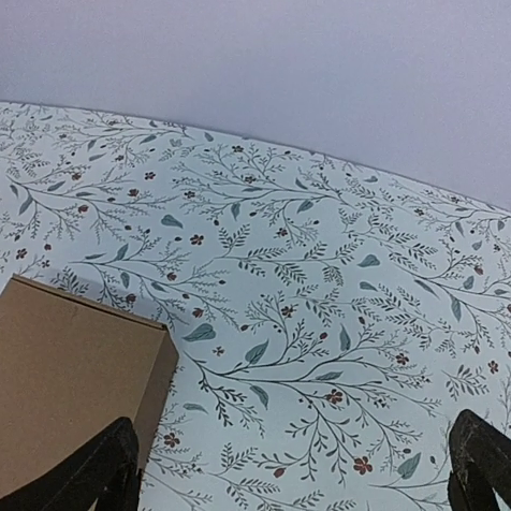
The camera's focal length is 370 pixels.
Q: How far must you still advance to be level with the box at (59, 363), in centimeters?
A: 13.3
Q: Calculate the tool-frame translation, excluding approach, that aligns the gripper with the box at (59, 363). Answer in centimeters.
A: left 19.4, down 10.7
